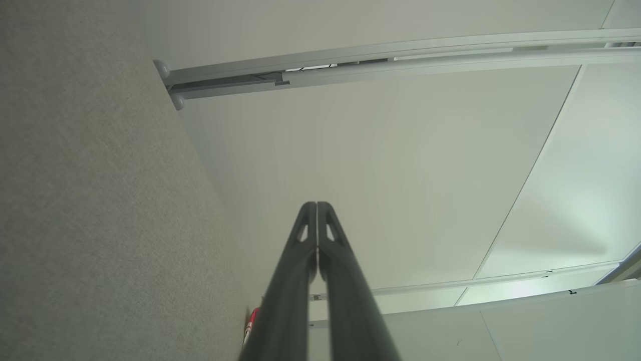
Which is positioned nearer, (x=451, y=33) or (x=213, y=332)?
(x=213, y=332)

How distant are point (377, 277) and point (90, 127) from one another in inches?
44.00

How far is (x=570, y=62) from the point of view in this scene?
547 mm

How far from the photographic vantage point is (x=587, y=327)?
3.676ft

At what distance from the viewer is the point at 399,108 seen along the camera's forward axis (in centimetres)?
63.4

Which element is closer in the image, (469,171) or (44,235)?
(44,235)

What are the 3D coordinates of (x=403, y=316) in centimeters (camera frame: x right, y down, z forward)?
(42.6, 63.3, 124.1)

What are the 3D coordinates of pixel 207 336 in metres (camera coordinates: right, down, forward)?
(-0.147, 0.187, 0.315)

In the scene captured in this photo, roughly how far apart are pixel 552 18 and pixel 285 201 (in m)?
0.816

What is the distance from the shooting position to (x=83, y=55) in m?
0.177

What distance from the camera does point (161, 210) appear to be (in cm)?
25.3

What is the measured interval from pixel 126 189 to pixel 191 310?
0.163 m

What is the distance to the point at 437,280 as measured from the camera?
1.148 m

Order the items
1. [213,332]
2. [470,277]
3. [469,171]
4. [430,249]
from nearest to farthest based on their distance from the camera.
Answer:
[213,332] → [469,171] → [430,249] → [470,277]

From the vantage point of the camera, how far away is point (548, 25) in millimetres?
522

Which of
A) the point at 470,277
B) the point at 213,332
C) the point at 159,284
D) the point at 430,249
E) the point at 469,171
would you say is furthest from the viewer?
the point at 470,277

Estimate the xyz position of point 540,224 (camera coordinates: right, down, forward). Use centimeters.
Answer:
(88.2, 12.6, 95.0)

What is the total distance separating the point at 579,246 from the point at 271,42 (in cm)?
151.8

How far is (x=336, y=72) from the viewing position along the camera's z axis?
0.568 metres

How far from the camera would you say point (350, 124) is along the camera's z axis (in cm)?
65.4

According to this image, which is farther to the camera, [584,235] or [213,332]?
[584,235]

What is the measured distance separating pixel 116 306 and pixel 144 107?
193 millimetres

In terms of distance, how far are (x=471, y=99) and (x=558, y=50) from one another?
8.30 inches
